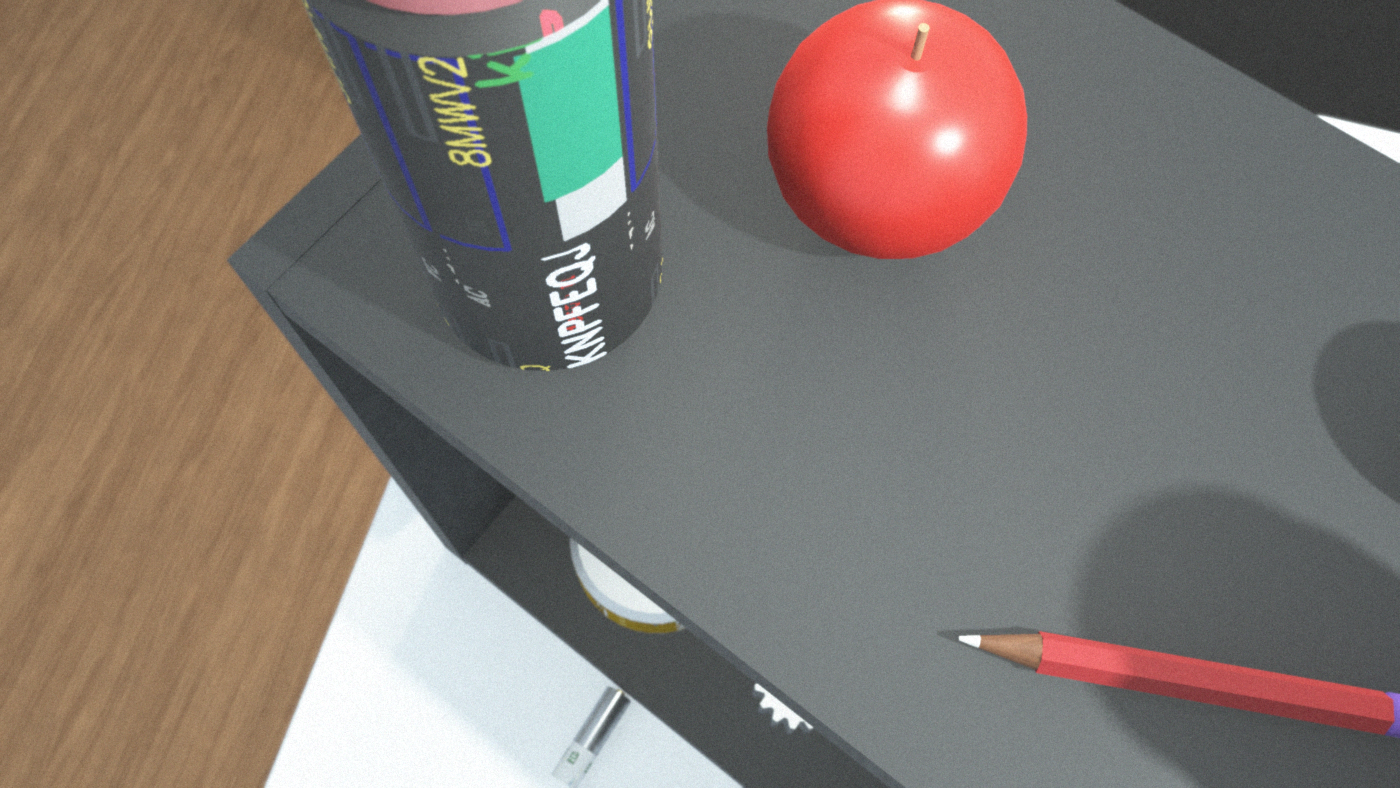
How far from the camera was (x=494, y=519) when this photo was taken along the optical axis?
0.603 metres

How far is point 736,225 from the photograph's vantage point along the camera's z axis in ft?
1.079

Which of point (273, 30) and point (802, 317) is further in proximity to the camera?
point (273, 30)

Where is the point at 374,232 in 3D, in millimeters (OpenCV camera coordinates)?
(-92, -46, 327)

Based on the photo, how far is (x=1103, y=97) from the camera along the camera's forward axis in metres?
0.347

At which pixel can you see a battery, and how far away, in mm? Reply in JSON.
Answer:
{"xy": [591, 737], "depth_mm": 564}

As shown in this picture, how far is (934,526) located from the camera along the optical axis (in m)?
0.296

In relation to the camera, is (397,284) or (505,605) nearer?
(397,284)

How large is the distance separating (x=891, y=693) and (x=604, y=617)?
1.054 ft

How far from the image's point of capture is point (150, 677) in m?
1.416

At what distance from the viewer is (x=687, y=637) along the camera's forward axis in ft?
1.908

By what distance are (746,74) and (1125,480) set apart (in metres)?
0.160

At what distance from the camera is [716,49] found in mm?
352

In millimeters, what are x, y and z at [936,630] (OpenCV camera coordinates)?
(58, 58, 286)

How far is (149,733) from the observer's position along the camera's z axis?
1392mm

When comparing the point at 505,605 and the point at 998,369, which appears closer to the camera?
the point at 998,369

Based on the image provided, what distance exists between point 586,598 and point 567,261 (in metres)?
0.360

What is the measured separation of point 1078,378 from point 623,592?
0.971ft
